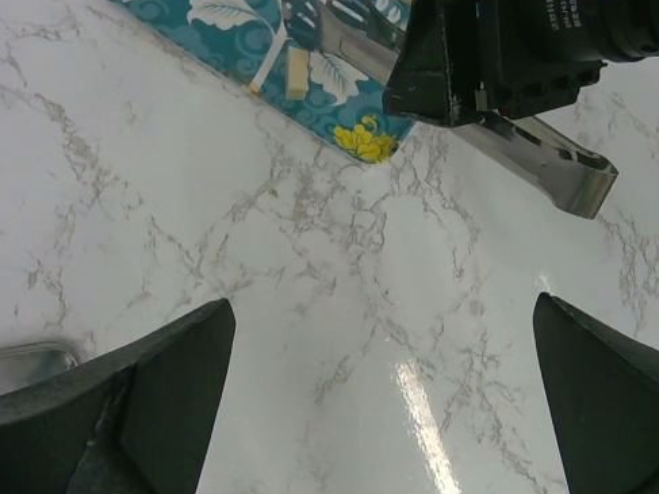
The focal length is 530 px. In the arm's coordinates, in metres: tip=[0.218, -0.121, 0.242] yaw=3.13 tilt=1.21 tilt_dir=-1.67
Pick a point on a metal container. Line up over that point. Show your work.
Metal container: pixel (0, 359)
Where the gripper would land: (308, 376)
Offset right in the picture ≈ -0.190 m
Offset up in the picture ≈ 0.007 m
Picture right, in the arm's axes = (cos(yaw), sin(yaw)) = (cos(3.13), sin(3.13)) = (-1.000, 0.012)
Picture up, in the arm's axes = (-sin(yaw), cos(yaw)) = (-0.012, -1.000)
Move = offset right · picture right + offset up · picture up = -0.190 · (-1.000, 0.012) + 0.007 · (-0.012, -1.000) = (0.190, -0.009) m
Target = tip + move = (0.218, -0.121) + (0.190, -0.009) = (0.408, -0.130) m
Distance to move = √(0.190² + (-0.009)²) = 0.190 m
Lined up before the move (within 0.02 m)? 0.190 ≥ 0.02, so no
